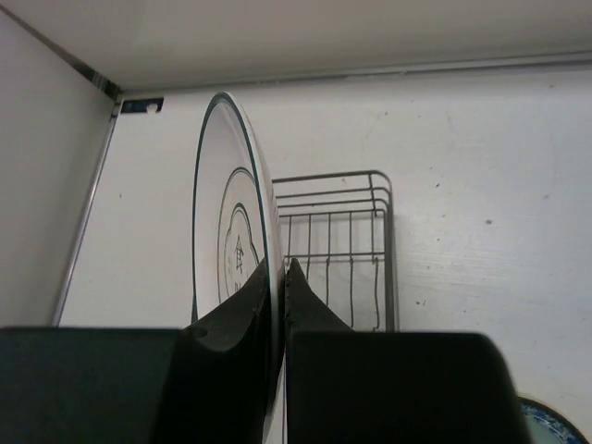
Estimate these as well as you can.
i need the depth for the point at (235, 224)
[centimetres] 19.0 centimetres.
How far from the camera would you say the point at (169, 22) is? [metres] 0.561 metres.
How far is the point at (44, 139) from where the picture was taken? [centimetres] 68.3 centimetres.
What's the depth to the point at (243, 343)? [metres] 0.068 metres.
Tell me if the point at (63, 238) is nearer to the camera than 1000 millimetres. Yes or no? Yes.
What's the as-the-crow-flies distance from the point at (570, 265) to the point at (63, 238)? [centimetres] 86.4 centimetres.
